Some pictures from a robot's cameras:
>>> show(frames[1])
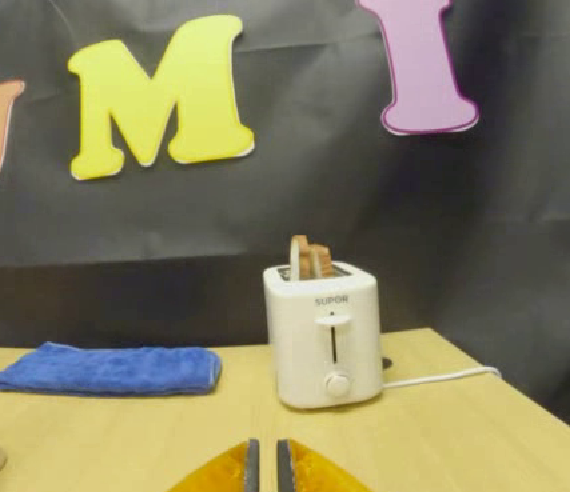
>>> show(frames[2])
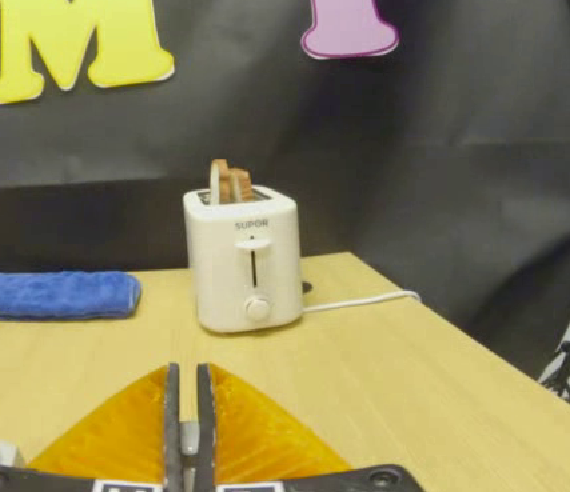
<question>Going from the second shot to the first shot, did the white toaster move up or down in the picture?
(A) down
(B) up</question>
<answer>A</answer>
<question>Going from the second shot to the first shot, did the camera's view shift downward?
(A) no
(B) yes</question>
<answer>A</answer>
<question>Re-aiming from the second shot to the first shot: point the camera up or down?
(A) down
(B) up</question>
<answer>B</answer>
